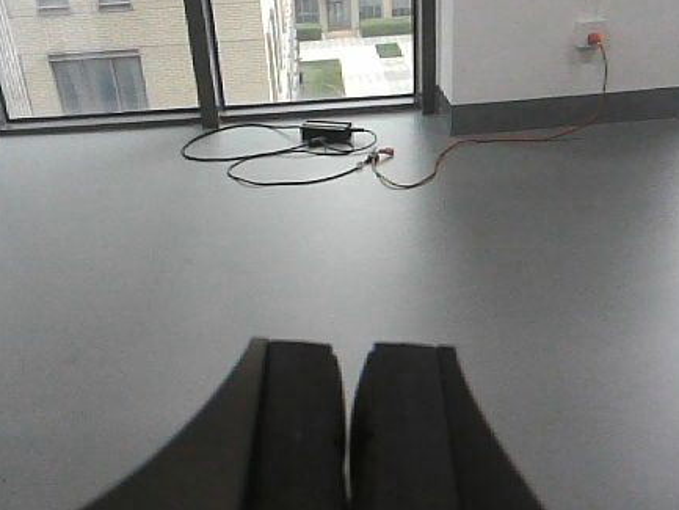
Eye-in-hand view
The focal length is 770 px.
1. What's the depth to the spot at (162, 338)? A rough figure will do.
168 cm
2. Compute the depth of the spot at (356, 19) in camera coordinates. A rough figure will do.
277 cm
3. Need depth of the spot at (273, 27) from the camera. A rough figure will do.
278 cm
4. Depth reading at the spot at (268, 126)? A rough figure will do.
282 cm
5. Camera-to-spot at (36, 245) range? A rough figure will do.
209 cm
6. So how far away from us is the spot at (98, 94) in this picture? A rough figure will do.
288 cm
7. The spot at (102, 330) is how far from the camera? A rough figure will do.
172 cm
